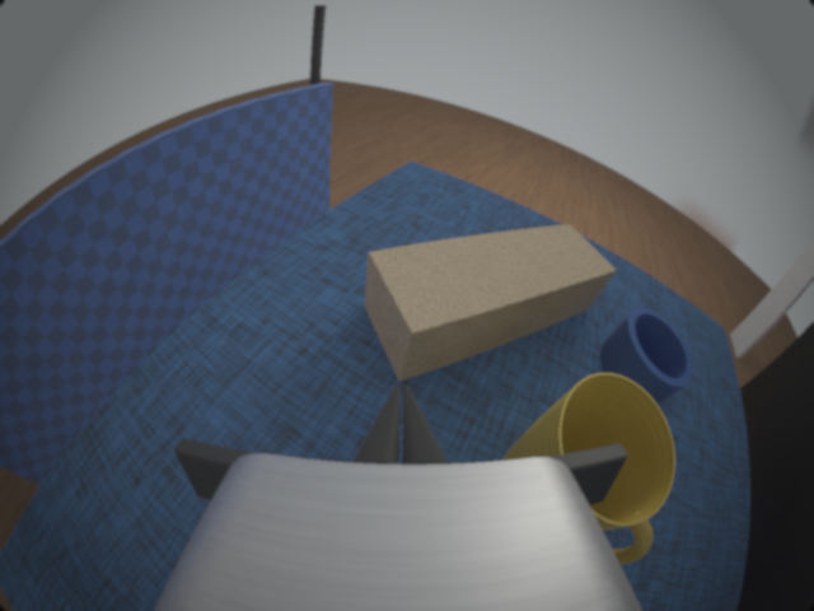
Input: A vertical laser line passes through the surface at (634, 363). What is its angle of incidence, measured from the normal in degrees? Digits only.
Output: 90
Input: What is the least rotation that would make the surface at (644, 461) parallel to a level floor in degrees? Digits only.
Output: 88
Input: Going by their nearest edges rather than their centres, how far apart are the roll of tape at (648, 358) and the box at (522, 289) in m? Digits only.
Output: 0.040
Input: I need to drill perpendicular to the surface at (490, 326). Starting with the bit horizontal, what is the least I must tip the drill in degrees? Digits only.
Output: 0
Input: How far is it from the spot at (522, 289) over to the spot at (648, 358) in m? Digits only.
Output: 0.206
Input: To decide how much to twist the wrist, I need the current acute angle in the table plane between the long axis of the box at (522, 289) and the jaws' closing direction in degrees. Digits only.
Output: 24
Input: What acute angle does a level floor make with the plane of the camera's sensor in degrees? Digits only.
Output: 42
